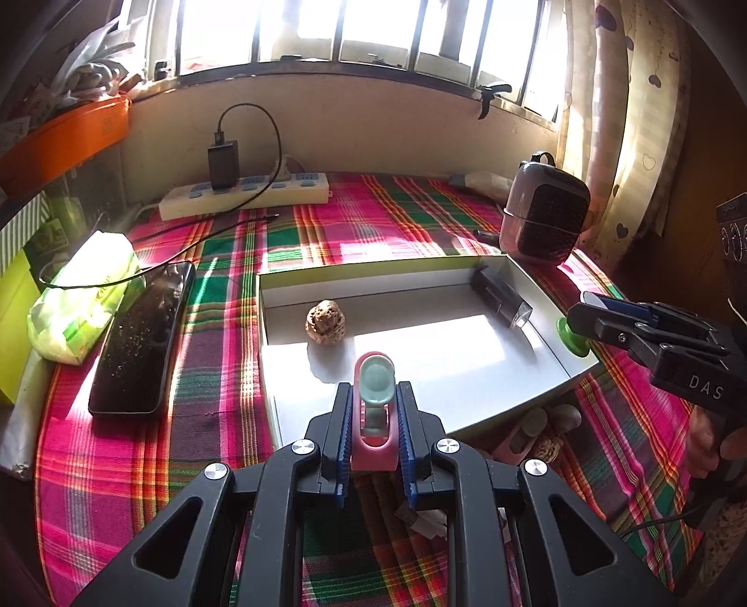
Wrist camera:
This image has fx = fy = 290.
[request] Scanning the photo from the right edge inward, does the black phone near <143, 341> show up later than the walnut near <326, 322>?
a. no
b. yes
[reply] b.
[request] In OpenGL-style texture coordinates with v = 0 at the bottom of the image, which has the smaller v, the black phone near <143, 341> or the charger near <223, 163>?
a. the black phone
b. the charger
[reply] a.
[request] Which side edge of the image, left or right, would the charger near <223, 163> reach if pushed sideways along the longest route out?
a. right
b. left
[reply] a.
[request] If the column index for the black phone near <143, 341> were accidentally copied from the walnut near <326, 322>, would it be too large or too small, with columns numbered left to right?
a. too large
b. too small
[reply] a.
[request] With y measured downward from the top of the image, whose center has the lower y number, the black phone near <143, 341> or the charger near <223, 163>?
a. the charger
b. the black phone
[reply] a.
